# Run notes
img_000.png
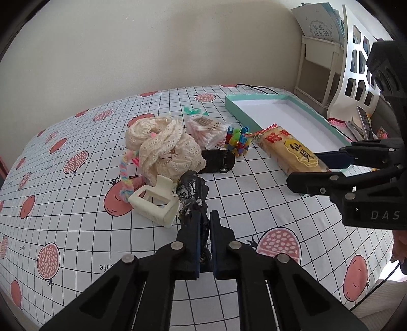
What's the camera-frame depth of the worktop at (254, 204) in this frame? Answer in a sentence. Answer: It's 190 millimetres away.
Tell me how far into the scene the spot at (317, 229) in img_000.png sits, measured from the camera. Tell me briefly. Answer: 157 millimetres or so.
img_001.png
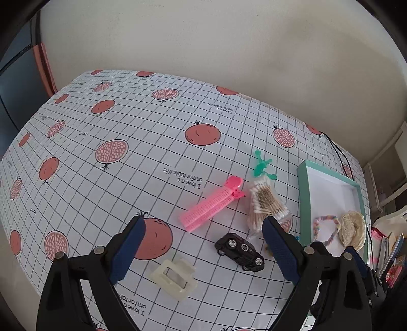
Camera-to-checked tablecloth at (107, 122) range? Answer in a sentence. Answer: It's about 300 millimetres away.
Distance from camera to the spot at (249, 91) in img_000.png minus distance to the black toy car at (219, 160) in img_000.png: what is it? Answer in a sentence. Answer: The spot at (249, 91) in img_000.png sits 264 millimetres further back.
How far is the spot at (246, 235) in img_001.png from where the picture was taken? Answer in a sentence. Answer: It's roughly 214 millimetres from the lens.
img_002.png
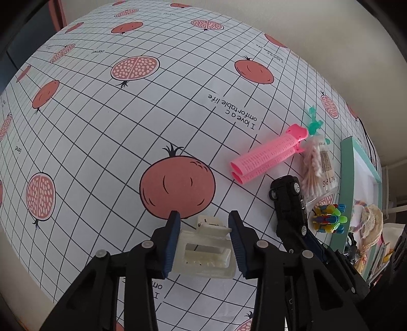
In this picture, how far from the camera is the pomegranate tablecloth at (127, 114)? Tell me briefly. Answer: Close to 150 millimetres.
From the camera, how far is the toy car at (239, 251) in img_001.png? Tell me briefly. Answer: Maybe 173 millimetres.
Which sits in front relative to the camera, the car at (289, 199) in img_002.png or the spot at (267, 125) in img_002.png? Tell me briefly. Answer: Going with the car at (289, 199) in img_002.png.
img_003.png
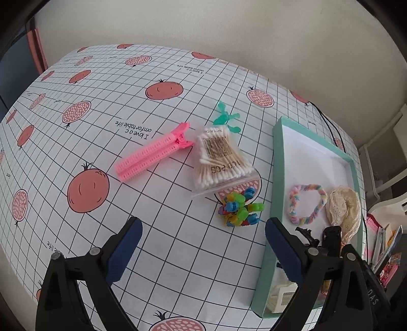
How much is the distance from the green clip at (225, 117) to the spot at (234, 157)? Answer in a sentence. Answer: It comes to 79 millimetres.
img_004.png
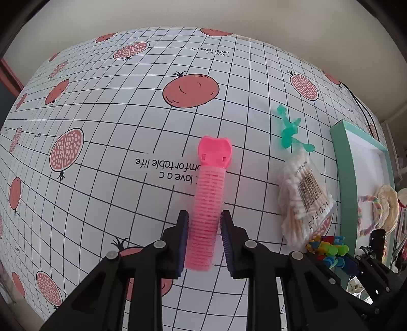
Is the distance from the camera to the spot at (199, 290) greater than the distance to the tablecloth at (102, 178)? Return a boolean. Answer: False
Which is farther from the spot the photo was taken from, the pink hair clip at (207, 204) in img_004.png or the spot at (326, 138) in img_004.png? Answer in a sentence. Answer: My answer is the spot at (326, 138) in img_004.png.
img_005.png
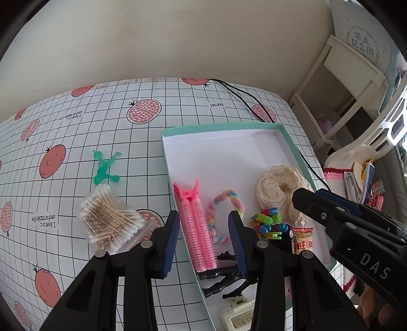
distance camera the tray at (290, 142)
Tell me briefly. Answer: Somewhere near 260 millimetres.
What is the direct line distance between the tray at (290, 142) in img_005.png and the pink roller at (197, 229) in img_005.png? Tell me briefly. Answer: Approximately 232 millimetres.
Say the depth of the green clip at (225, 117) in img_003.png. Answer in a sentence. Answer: The camera is 226 millimetres from the green clip at (225, 117) in img_003.png.
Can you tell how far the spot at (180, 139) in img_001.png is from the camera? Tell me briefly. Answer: Depth: 292 millimetres.
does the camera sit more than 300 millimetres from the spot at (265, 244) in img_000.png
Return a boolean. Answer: False
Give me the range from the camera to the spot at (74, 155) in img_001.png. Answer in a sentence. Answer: The depth is 246 millimetres.
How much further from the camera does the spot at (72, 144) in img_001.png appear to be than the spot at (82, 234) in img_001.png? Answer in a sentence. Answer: My estimate is 81 millimetres.
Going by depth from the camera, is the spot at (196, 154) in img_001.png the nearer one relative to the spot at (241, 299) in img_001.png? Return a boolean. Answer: False
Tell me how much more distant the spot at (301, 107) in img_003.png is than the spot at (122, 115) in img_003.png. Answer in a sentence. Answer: The gap is 96 millimetres.
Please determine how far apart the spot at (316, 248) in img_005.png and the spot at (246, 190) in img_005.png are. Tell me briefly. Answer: Around 178 millimetres.
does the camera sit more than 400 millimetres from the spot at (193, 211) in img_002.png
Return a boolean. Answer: False
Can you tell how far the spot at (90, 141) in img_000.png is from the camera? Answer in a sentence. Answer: The depth is 300 millimetres.
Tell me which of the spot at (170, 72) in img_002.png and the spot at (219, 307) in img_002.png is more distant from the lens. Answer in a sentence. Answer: I think the spot at (170, 72) in img_002.png.
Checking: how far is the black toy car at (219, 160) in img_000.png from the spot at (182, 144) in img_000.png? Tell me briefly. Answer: About 56 millimetres.
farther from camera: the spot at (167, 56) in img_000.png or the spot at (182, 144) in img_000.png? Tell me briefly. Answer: The spot at (167, 56) in img_000.png, by depth.
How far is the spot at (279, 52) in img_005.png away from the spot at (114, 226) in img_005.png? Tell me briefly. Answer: Somewhere around 537 millimetres.
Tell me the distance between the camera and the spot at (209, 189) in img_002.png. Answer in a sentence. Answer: I'd estimate 150 millimetres.
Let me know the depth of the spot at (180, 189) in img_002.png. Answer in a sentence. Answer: It's roughly 145 millimetres from the lens.
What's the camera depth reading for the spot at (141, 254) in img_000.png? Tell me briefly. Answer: 148 millimetres or so.
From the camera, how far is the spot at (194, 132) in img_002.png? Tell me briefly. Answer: 159 millimetres or so.
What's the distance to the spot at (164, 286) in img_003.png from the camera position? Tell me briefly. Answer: 136 millimetres from the camera.
